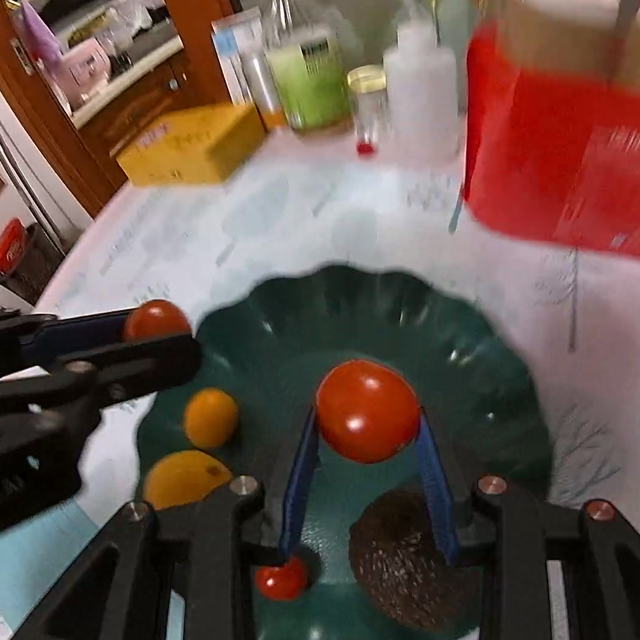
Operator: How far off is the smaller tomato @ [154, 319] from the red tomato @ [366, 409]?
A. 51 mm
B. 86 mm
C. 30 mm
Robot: B. 86 mm
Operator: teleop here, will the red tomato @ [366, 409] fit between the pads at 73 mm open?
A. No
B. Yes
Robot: B. Yes
